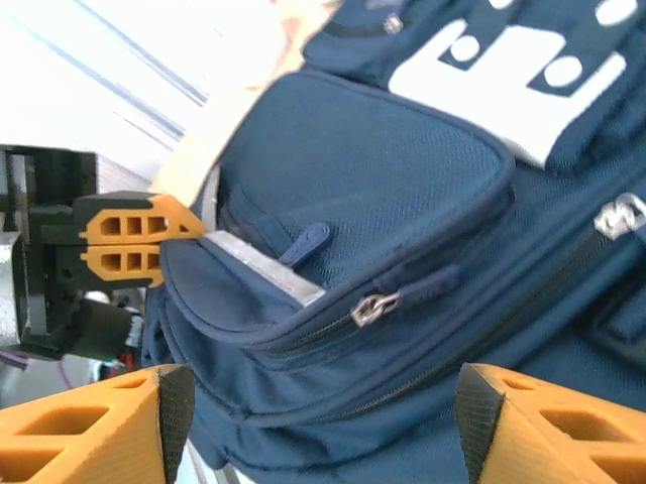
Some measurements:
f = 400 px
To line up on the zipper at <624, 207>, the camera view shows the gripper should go up.
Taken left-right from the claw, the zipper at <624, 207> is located 11 centimetres right.
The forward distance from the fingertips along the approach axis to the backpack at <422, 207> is 9 centimetres.
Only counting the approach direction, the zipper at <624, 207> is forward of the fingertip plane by 6 centimetres.
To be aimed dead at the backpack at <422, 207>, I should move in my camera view up.
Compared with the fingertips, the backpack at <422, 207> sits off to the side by 4 centimetres right.
